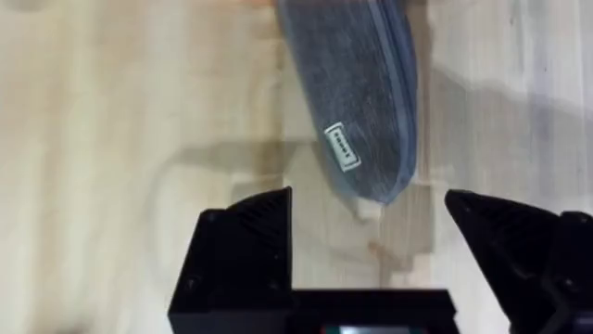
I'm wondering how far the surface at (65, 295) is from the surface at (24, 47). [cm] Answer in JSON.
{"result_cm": 23.8}
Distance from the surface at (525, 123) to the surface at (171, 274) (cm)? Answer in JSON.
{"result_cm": 36.0}
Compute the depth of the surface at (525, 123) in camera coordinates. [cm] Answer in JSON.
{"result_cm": 31.7}
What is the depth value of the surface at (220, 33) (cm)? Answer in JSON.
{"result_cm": 32.3}
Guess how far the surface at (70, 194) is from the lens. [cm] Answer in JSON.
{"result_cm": 31.8}
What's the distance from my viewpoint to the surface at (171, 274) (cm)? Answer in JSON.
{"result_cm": 31.4}
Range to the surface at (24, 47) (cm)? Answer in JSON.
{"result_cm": 32.3}
